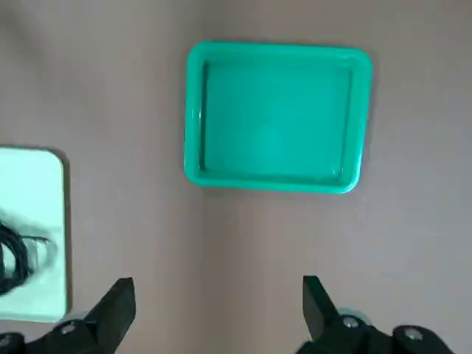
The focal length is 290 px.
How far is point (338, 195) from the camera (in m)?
0.568
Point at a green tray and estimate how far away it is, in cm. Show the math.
Position in the image: (276, 115)
Edge pixels: (186, 111), (367, 122)
Apparent size = √((367 - 186)² + (122 - 111)²) = 181 px
Actual size ≈ 33.8 cm
Depth = focal length · actual size / apparent size = 290 · 33.8 / 181 = 54.2 cm
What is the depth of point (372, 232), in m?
0.576
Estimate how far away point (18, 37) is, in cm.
55.3
